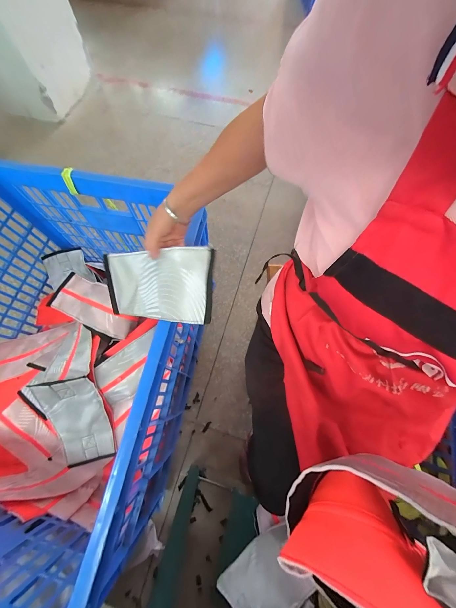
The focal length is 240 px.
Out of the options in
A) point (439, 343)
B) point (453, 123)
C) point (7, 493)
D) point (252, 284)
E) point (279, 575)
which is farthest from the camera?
point (252, 284)

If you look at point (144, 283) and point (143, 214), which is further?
point (143, 214)

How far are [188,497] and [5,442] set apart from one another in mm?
569

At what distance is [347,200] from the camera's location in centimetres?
19.6

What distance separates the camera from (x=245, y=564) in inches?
20.38

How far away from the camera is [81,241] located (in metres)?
0.854

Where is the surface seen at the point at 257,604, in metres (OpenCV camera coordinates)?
(0.057, 0.585, 0.463)

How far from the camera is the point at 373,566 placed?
0.221 meters

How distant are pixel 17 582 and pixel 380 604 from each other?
56.0 centimetres

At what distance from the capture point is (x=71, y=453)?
0.640 metres

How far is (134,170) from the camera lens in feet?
4.021

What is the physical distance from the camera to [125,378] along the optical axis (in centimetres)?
64.8

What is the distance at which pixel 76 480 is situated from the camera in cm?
63.5

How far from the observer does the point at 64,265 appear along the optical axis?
2.823 feet

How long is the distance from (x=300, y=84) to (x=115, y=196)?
545mm

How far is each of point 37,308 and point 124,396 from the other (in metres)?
0.478

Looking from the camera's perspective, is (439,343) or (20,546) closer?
(439,343)

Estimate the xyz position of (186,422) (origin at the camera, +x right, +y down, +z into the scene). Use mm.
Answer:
(-152, 435, 876)

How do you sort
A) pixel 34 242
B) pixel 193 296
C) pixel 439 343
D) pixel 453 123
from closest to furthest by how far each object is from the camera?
1. pixel 453 123
2. pixel 439 343
3. pixel 193 296
4. pixel 34 242

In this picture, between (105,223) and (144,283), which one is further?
(105,223)

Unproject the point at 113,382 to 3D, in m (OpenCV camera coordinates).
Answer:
(-0.309, 0.212, 0.643)

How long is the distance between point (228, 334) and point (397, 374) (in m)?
0.696

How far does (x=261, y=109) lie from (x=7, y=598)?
81.1cm
